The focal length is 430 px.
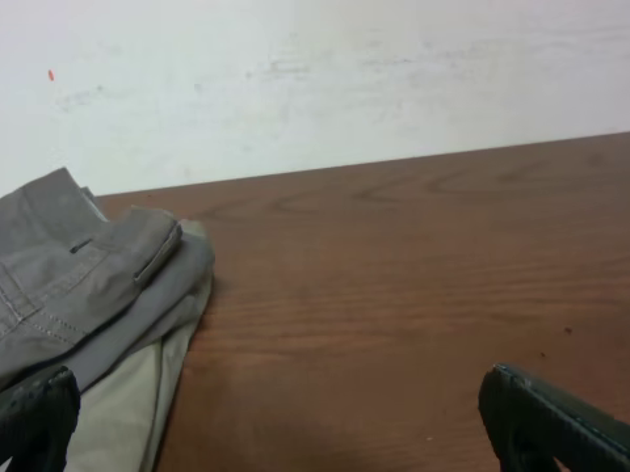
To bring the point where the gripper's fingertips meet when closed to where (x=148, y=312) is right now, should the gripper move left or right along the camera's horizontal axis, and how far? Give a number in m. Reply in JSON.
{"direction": "left", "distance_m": 0.100}

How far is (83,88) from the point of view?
1.647ft

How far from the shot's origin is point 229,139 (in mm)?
575

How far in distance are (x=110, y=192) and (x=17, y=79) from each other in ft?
0.57

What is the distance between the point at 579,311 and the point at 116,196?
21.47 inches

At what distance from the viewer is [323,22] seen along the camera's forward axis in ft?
1.74

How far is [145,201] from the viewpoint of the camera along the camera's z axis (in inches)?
21.96

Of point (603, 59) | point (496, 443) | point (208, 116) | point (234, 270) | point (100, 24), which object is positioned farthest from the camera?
point (603, 59)

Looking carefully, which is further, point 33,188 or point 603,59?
point 603,59

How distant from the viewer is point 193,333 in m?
0.34

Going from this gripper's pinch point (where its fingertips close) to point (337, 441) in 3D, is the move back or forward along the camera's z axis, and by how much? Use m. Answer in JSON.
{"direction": "forward", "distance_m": 0.169}

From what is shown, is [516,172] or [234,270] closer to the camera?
[234,270]

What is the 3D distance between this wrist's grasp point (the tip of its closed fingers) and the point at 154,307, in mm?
205

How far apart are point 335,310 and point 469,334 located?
4.19 inches

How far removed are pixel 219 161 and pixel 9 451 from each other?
544 mm

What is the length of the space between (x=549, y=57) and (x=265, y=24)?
0.40 metres

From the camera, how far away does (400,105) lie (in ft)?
1.99

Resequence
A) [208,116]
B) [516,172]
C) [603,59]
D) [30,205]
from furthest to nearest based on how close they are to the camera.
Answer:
[603,59], [516,172], [208,116], [30,205]

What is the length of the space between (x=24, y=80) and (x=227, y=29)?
0.830ft

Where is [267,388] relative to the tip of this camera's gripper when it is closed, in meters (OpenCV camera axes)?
(-0.026, 0.074, 0.203)

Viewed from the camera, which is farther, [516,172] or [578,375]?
[516,172]

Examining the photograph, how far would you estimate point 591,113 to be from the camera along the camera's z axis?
2.240 ft

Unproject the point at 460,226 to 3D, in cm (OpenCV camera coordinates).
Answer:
(15.7, -1.1, 47.8)

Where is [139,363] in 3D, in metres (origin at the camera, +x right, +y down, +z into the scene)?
(-0.113, 0.083, 0.267)

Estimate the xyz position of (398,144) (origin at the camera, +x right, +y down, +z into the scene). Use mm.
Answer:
(120, -133, 635)

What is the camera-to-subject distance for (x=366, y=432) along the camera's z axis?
269 millimetres

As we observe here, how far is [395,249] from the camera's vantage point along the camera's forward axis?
44.4 centimetres
